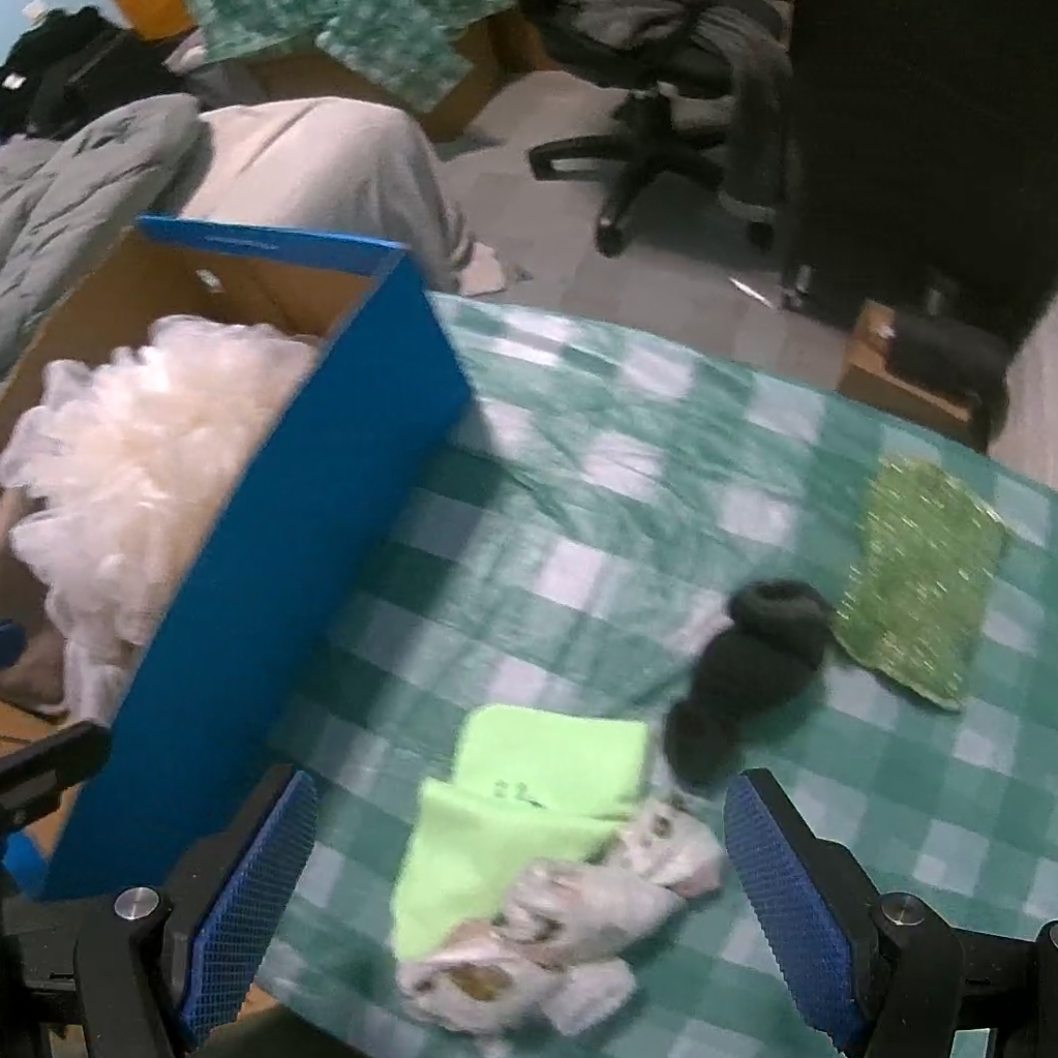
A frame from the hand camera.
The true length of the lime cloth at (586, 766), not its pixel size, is 3.4 inches.
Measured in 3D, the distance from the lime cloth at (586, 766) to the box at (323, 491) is 6.3 inches.
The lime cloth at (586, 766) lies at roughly 10.4 inches from the camera.
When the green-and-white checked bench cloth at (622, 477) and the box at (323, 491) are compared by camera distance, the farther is the green-and-white checked bench cloth.
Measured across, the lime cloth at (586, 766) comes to 1.6 inches.
